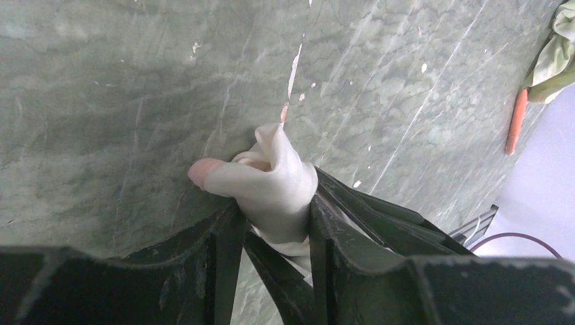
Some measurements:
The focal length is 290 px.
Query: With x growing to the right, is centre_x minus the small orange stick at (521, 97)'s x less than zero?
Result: yes
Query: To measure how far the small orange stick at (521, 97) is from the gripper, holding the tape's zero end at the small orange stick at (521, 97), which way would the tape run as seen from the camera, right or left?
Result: left
